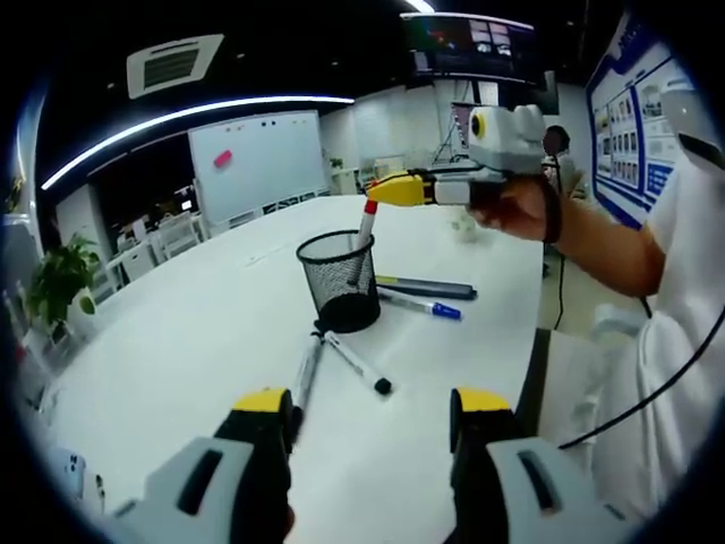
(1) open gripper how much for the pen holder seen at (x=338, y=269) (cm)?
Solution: ~7.3 centimetres
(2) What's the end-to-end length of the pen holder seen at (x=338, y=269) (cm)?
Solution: ~12.5 centimetres
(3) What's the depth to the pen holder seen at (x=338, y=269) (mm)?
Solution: ~233 millimetres
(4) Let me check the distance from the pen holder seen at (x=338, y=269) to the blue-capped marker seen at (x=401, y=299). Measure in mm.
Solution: ~109 millimetres
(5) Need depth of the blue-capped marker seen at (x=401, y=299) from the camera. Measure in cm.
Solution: ~30.6 centimetres
